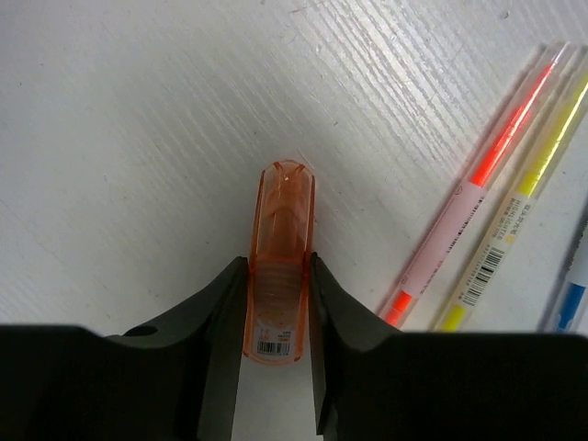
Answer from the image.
From this vantage point, how far off is pixel (453, 221)?
a) 0.14 meters
b) 0.26 meters

a

Please tell me the depth of pixel (365, 66) as seen from the camera.
a) 0.13 meters
b) 0.09 meters
c) 0.19 meters
d) 0.27 meters

a

Estimate the real-world distance between pixel (453, 221) and pixel (410, 123).
a) 0.04 meters
b) 0.06 meters

a

